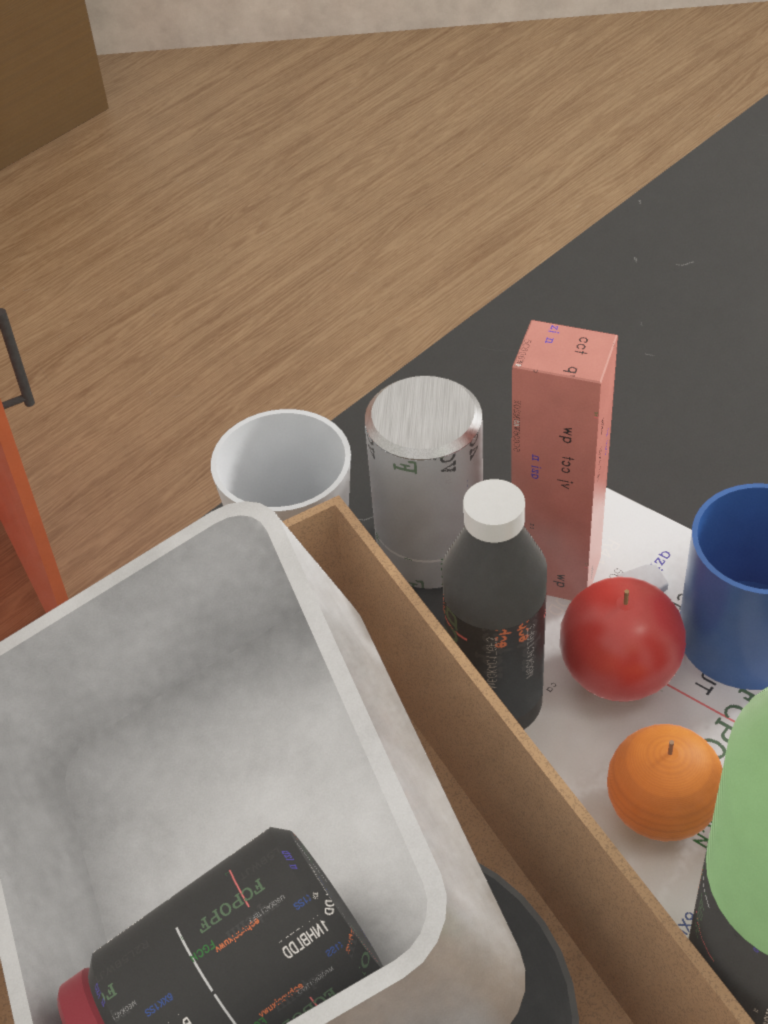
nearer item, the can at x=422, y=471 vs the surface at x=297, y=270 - the can at x=422, y=471
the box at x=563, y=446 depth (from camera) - 0.82m
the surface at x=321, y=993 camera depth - 0.60m
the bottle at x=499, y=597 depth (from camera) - 0.77m
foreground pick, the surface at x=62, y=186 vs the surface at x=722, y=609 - the surface at x=722, y=609
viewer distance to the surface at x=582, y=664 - 0.84m
